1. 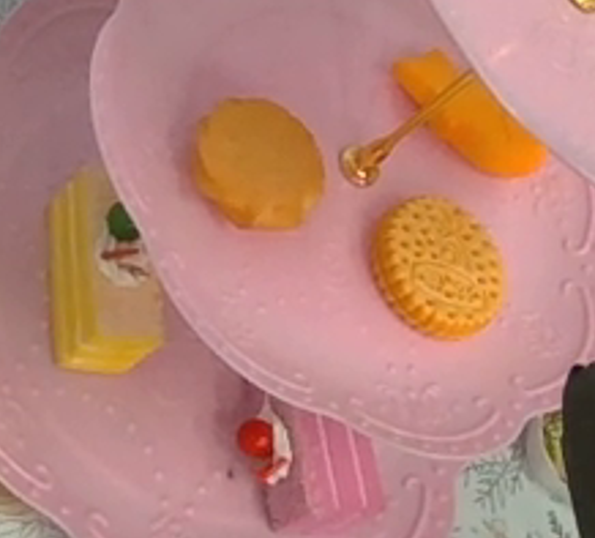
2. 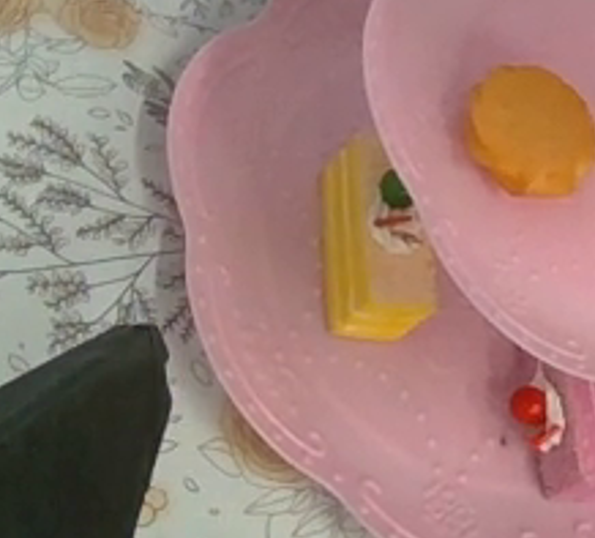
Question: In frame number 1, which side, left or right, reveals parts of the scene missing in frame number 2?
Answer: Right

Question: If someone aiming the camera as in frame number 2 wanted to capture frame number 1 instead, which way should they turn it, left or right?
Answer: Right

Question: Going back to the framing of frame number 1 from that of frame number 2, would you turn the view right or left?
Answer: Right

